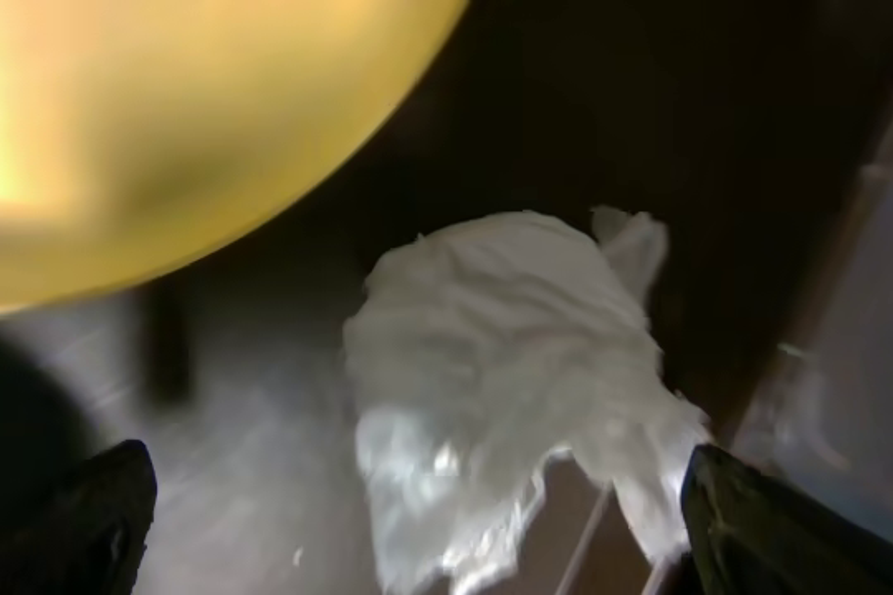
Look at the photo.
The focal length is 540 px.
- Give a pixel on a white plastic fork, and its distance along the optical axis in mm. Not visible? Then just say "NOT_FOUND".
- NOT_FOUND
